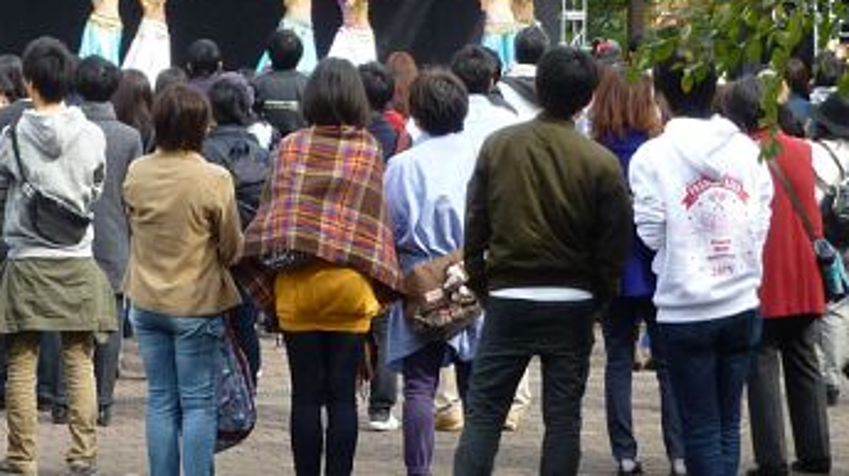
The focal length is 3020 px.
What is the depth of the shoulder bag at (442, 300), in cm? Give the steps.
Edges: (424, 260), (451, 337)
Real size ≈ 29.5 cm
Apparent size = √((451 − 424)² + (337 − 260)²) = 82 px
Distance = focal length × real size ÷ apparent size = 3020 × 29.5 ÷ 82 = 1086.5 cm
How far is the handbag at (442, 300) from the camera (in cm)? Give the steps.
Edges: (423, 261), (451, 338)
Real size ≈ 29.6 cm
Apparent size = √((451 − 423)² + (338 − 261)²) = 82 px
Distance = focal length × real size ÷ apparent size = 3020 × 29.6 ÷ 82 = 1090.1 cm
